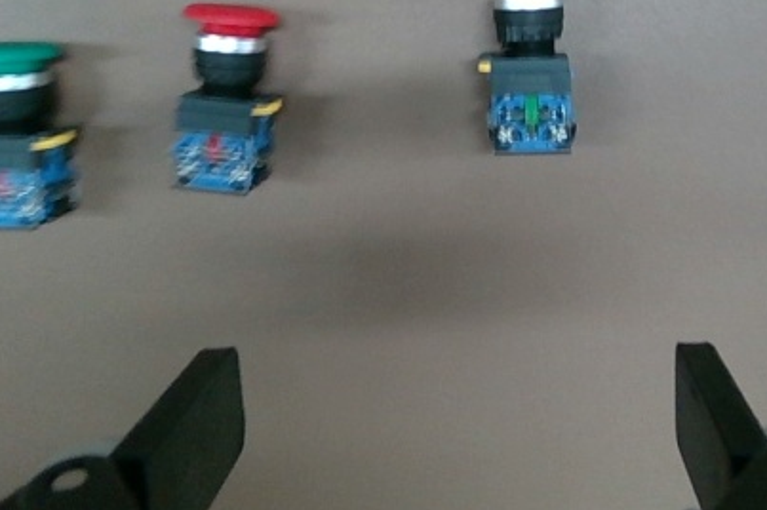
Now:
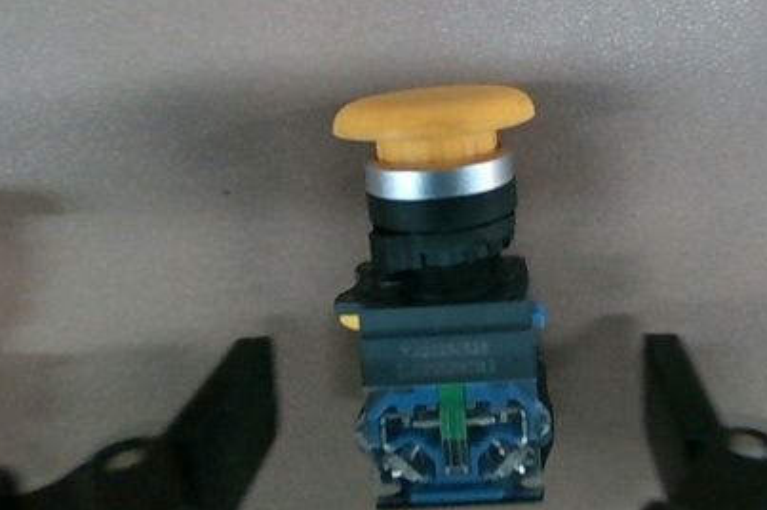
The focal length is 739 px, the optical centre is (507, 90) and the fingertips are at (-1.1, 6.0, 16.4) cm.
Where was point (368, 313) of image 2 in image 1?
[495, 61]
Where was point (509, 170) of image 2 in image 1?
[561, 0]
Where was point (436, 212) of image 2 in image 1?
[527, 16]
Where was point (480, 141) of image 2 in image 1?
out of view
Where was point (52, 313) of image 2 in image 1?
[323, 74]
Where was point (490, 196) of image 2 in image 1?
[552, 11]
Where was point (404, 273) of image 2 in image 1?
[512, 43]
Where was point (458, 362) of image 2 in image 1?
[535, 85]
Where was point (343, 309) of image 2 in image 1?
[482, 60]
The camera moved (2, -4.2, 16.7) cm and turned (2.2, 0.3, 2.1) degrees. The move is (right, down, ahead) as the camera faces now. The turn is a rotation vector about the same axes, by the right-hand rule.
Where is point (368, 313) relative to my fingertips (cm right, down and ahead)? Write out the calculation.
In image 1: (495, 61)
Lens distortion: small
Corrected for the turn = (495, 61) rotated by (-2.2, -0.3, -2.1) degrees = (491, 90)
Disparity in y = 90 - 313 = -223 px
Pixels from centre = 90 - 90 = 0 px
Depth = (focal length × move down - pixels from centre × move ahead) / disparity = (739 × (-4.2) - 0 × 16.7) / (-223) = (-3103.8 - 0) / (-223) = -3103.8 / (-223) = 13.9 cm
Right of the camera = (x - centre x) × depth / focal length = (368 - 507) × 13.9 / 739 = -2.6 cm
Down from the camera = (y - centre y) × depth / focal length = (313 - 90) × 13.9 / 739 = 4.2 cm
Offset = (right, down, depth) - fingertips = (-2.6, 4.2, 13.9) - (-1.1, 6.0, 16.4) = (-1.5, -1.8, -2.5) cm
Would closing now pinch that exact spot? no
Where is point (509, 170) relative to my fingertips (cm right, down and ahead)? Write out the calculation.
In image 1: (561, 0)
Lens distortion: small
Corrected for the turn = (561, 0) rotated by (-2.2, -0.3, -2.1) degrees = (554, 27)
Disparity in y = 27 - 170 = -143 px
Pixels from centre = 27 - 90 = -63 px
Depth = (focal length × move down - pixels from centre × move ahead) / disparity = (739 × (-4.2) - (-63) × 16.7) / (-143) = (-3103.8 - (-1052.1)) / (-143) = -2051.7 / (-143) = 14.3 cm
Right of the camera = (x - centre x) × depth / focal length = (509 - 507) × 14.3 / 739 = 0.0 cm
Down from the camera = (y - centre y) × depth / focal length = (170 - 90) × 14.3 / 739 = 1.5 cm
Offset = (right, down, depth) - fingertips = (0.0, 1.5, 14.3) - (-1.1, 6.0, 16.4) = (1.1, -4.5, -2.1) cm
Would closing now pinch that exact spot? no
